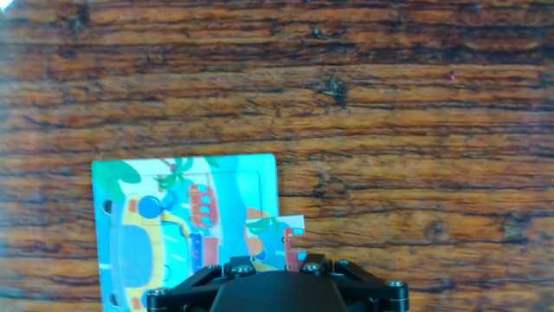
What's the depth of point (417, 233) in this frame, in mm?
312
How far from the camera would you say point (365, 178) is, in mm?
312
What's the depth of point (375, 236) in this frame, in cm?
31.4
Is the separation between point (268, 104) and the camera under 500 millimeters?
yep
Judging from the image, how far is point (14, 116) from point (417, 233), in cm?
34.4
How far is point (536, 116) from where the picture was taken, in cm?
30.4
